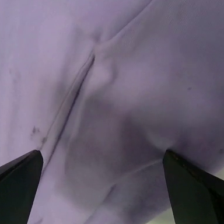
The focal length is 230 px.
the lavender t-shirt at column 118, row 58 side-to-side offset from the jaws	0.009m to the right.
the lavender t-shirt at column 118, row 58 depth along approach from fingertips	0.031m.
